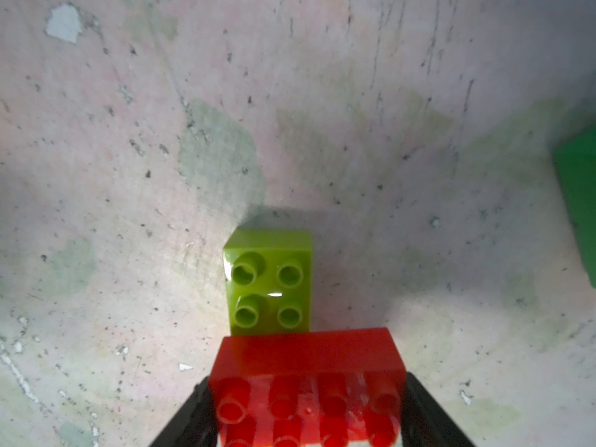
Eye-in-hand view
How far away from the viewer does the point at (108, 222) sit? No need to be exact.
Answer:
11 centimetres
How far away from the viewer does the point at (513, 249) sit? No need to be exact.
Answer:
11 centimetres
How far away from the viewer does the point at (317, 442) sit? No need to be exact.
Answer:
8 centimetres
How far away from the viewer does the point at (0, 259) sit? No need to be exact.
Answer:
11 centimetres
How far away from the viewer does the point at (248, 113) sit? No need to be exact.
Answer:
10 centimetres
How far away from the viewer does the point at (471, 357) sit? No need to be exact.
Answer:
13 centimetres
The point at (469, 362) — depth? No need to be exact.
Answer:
13 centimetres
